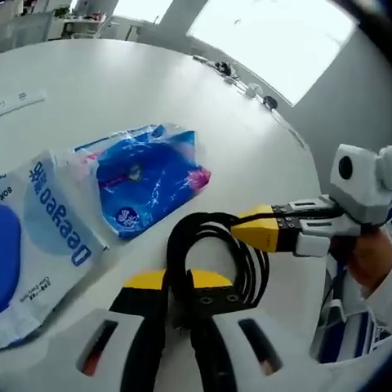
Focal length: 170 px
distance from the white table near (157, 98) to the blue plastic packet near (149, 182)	21cm.
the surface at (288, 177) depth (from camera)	40cm.
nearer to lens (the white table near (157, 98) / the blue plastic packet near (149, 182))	The blue plastic packet.
